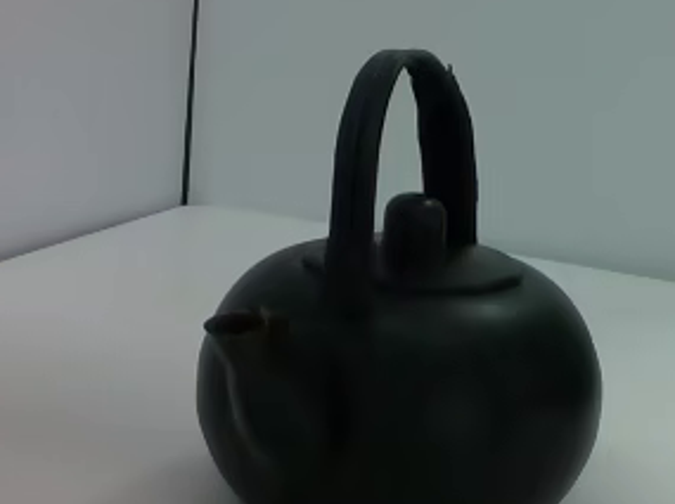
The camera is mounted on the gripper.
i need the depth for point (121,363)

Roughly 64 centimetres from the viewpoint.

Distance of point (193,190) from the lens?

Roughly 96 centimetres from the viewpoint.

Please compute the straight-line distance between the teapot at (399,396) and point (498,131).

Around 47 centimetres.

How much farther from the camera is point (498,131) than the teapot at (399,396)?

Approximately 45 centimetres.

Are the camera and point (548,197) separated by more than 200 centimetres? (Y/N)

N

